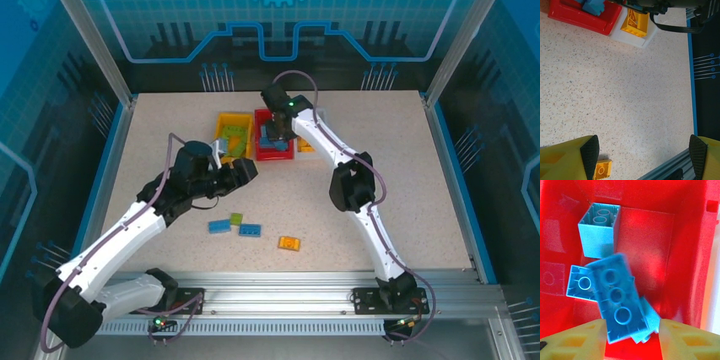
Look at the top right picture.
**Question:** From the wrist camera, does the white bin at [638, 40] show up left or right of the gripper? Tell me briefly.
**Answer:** Easy: left.

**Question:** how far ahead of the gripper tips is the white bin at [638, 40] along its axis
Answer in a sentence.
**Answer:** I'd say 33.5cm.

